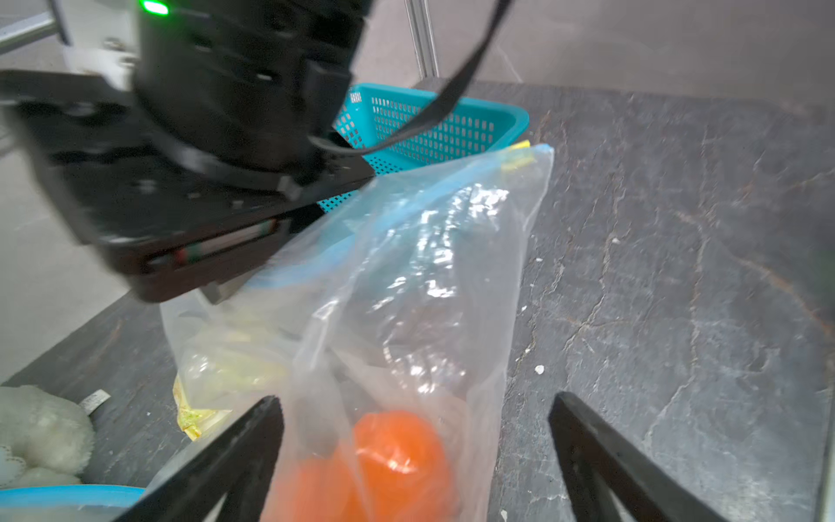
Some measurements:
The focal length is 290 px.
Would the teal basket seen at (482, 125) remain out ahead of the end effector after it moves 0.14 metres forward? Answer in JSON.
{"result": true}
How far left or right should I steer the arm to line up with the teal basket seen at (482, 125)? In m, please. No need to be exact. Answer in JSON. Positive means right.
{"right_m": 0.08}
